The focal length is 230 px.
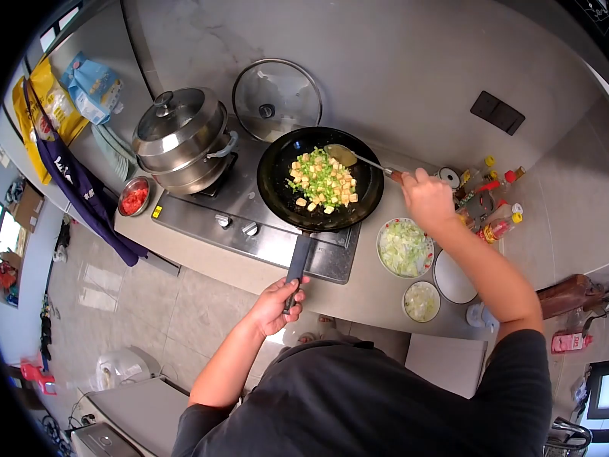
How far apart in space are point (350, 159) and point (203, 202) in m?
0.514

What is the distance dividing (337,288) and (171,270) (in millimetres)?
1293

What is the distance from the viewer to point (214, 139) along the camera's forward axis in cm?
55.0

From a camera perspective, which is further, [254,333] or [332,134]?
[332,134]

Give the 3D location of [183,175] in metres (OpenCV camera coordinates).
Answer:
(-0.347, -0.146, 0.586)

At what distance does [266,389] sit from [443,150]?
0.922m

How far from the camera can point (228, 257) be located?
2.226 ft

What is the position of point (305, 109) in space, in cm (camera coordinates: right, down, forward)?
(-0.5, -40.5, 72.5)

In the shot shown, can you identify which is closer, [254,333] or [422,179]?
[422,179]

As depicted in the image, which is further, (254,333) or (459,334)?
(459,334)

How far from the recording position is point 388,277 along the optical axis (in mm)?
636

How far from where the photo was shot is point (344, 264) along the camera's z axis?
2.124 ft

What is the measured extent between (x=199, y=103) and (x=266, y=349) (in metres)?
1.435

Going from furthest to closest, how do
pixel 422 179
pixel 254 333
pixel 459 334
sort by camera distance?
pixel 459 334
pixel 254 333
pixel 422 179

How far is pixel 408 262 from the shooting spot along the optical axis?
24.97 inches

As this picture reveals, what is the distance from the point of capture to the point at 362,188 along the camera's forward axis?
672 millimetres

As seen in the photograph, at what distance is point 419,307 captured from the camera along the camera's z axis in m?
0.549

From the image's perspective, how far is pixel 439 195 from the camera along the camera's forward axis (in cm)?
33.1

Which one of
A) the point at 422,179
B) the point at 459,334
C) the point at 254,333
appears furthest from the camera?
the point at 459,334

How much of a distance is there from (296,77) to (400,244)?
2.390 ft

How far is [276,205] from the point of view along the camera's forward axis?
0.567 metres

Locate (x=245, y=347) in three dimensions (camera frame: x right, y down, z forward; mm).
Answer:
(-112, 213, 376)

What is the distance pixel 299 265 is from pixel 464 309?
57.4 centimetres
